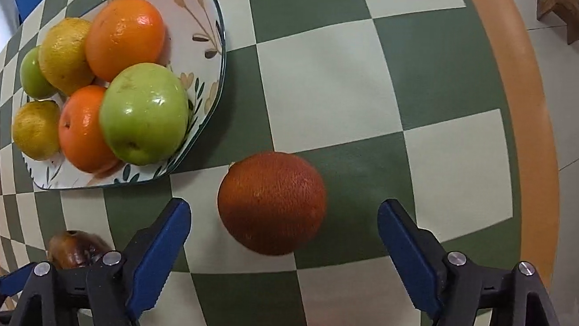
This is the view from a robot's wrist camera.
[request] I need to know whether the dark rust-orange fruit at (272,202) is too wide for fingers that open to 10 centimetres. Is it? True or false?
[reply] false
[request] The plate at (215,75) needs to end up where the dark rust-orange fruit at (272,202) is; how far left/right, up/down and forward/back should it go by the camera's axes?
[reply] 3.5 centimetres right; 6.3 centimetres down; 3.8 centimetres back
